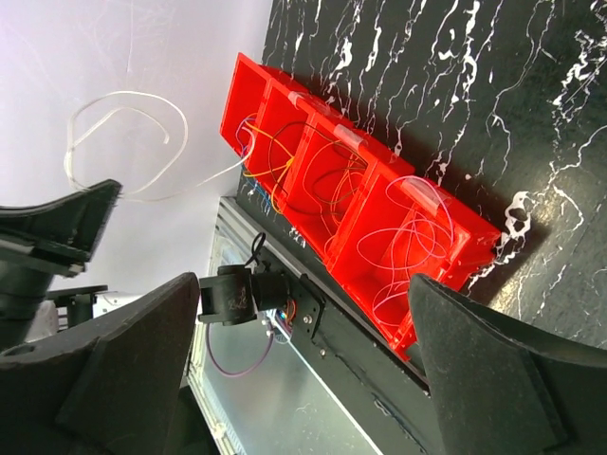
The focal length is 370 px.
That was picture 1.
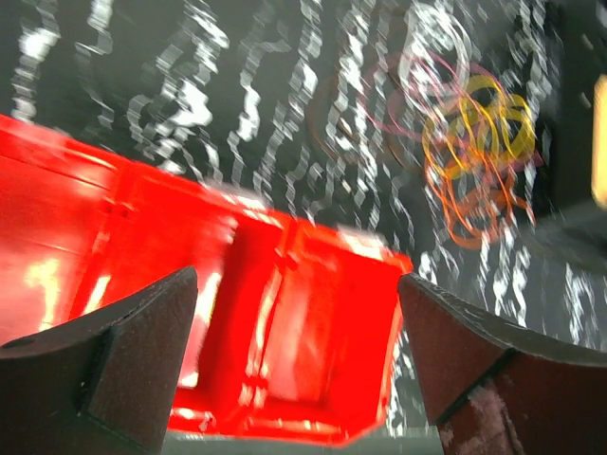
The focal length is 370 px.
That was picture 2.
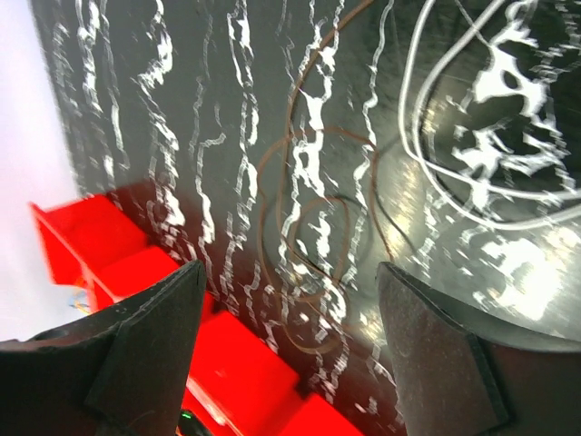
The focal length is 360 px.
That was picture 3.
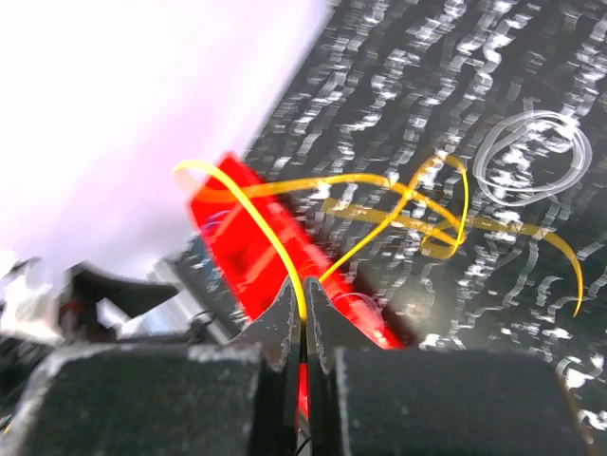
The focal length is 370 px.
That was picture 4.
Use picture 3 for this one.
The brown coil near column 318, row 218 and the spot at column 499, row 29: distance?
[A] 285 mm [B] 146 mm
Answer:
B
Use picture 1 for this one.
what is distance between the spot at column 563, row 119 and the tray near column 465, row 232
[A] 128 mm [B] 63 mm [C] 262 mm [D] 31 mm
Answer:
A
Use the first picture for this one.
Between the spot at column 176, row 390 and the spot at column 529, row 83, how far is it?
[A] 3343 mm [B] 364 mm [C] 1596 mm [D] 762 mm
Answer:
B
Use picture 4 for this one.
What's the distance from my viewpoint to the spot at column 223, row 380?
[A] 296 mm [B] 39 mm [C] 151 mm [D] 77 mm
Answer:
B
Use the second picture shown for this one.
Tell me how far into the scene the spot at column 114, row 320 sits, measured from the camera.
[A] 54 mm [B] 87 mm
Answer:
B
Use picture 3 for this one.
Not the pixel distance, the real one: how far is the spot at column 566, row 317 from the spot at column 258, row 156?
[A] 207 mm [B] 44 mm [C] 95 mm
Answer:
A
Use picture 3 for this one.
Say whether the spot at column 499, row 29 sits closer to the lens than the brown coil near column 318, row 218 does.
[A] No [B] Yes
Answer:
B
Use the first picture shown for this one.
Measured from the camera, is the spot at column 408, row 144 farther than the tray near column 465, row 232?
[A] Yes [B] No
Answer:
A
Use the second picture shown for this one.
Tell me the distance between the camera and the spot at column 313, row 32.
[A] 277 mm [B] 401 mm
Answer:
B
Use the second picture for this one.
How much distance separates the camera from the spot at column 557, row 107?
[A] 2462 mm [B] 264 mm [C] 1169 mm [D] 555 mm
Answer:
D
